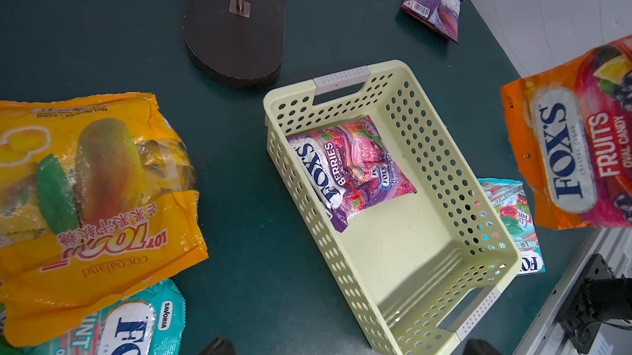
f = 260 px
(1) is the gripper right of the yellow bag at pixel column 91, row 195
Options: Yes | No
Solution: Yes
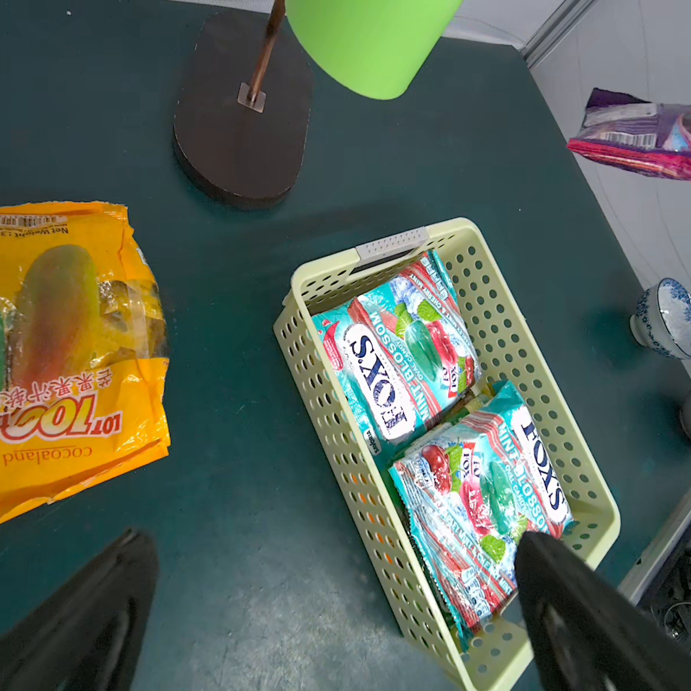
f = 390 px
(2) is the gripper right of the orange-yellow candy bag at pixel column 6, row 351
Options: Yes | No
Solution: Yes
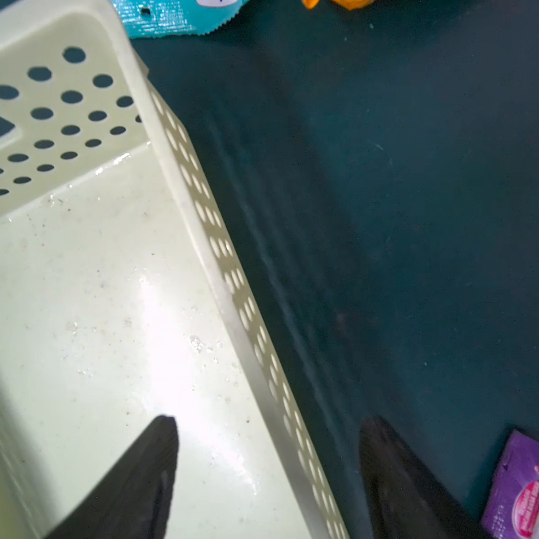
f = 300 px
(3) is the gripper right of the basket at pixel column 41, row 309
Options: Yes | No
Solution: Yes
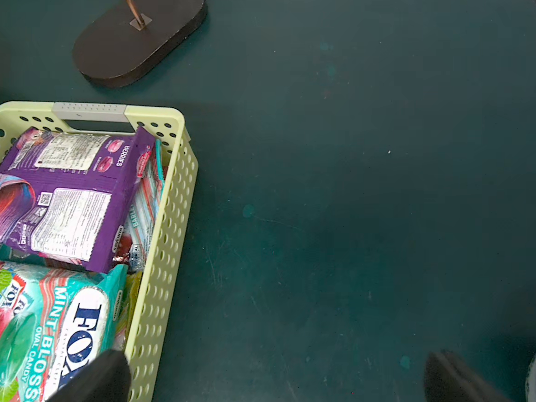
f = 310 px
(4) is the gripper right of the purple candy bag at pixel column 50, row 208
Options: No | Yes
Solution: Yes
